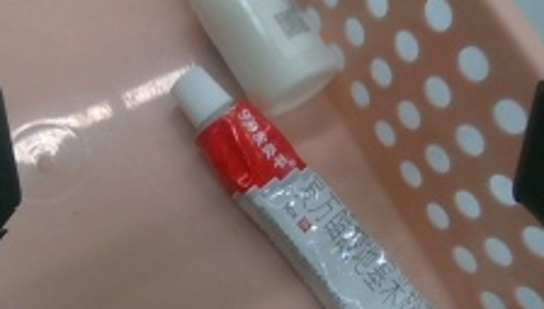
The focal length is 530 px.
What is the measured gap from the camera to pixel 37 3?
0.180 m

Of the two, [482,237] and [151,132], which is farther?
[151,132]

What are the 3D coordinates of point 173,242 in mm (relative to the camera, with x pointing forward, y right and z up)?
(166, -31, -27)

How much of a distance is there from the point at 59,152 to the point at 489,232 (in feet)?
0.431

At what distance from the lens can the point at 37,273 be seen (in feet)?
0.506

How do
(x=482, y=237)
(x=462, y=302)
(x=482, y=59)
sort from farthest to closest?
(x=462, y=302)
(x=482, y=237)
(x=482, y=59)

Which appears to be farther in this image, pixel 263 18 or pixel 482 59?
pixel 263 18

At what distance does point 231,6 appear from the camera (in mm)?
166

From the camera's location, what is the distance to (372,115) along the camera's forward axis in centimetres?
17.2

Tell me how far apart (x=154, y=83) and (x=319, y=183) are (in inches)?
2.62

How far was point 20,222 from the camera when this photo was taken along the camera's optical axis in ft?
0.515

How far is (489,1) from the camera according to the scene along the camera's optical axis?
0.119 meters

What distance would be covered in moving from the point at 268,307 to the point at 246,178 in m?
0.041

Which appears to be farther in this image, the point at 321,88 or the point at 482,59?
the point at 321,88

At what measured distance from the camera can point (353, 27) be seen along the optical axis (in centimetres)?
16.1

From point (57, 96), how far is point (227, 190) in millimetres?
65

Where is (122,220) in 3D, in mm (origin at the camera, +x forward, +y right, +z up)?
(164, -47, -21)

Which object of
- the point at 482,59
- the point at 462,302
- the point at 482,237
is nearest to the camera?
the point at 482,59

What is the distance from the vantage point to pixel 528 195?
8.9 centimetres

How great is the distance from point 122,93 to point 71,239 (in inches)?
2.01

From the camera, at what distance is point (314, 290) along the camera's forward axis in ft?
0.548

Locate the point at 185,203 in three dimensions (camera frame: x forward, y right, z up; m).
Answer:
(0.171, -0.028, -0.016)
